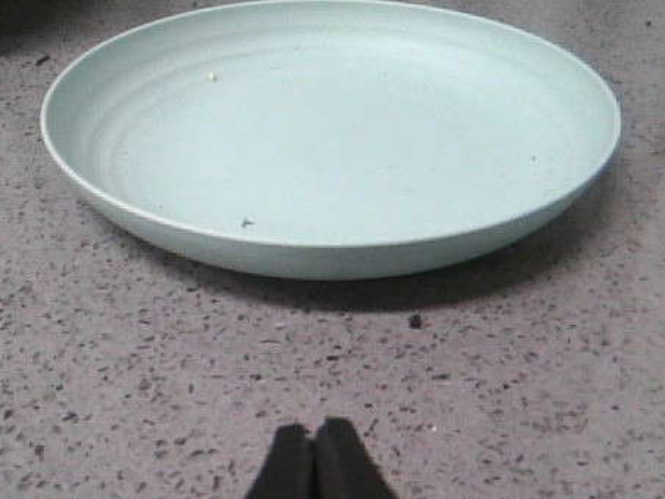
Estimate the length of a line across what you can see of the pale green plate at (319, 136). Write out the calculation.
Physical span ~ 18.3 cm
Opposite edges: (44, 138), (617, 138)
Span in pixels = 617 - 44 = 573 px
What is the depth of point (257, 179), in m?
0.257
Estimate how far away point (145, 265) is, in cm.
22.2
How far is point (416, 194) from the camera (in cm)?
24.9
